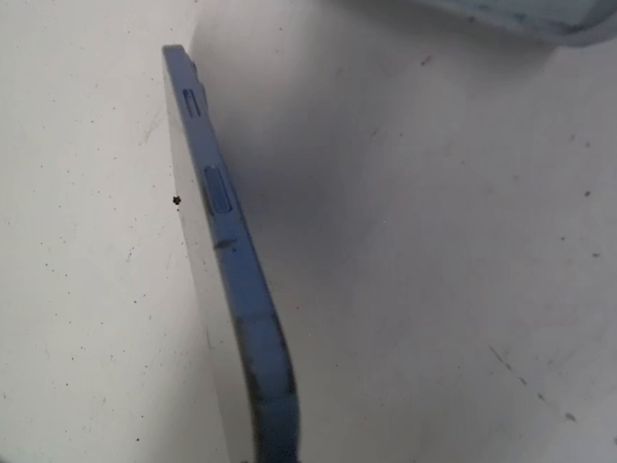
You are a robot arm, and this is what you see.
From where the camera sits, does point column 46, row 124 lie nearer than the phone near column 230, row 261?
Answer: no
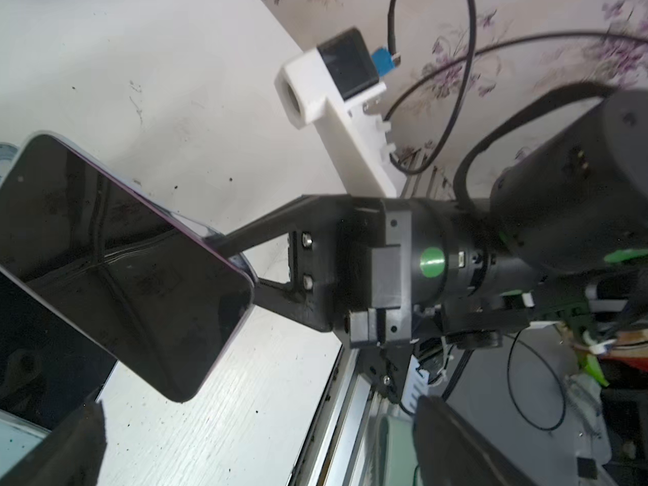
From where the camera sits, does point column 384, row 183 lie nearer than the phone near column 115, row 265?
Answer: no
